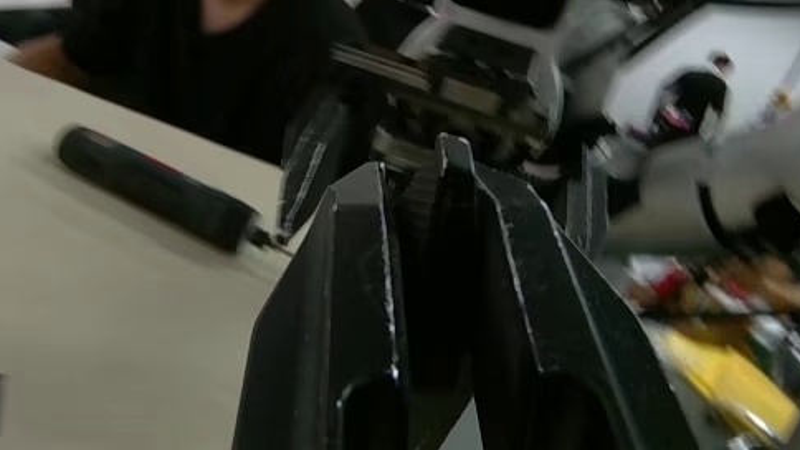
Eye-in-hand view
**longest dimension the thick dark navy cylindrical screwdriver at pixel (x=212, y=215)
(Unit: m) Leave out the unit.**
0.175

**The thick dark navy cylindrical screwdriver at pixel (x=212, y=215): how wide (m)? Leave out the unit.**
0.037

